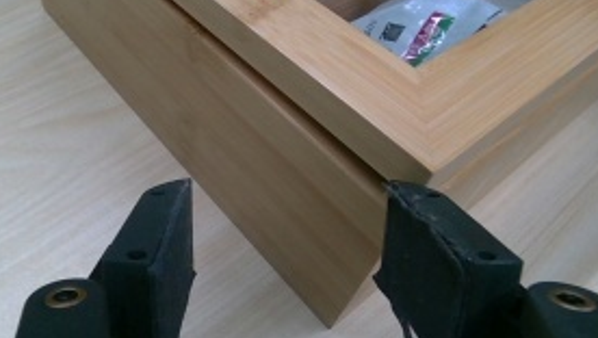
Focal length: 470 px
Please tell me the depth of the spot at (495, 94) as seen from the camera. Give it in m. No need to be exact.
0.12 m or so.
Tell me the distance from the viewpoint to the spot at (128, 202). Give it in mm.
About 187 mm.
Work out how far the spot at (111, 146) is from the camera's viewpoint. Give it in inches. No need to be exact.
The depth is 8 in.
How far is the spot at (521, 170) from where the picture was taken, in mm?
Roughly 237 mm from the viewpoint.
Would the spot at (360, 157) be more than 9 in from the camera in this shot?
no
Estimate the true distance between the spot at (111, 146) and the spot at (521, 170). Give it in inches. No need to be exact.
8 in or so.
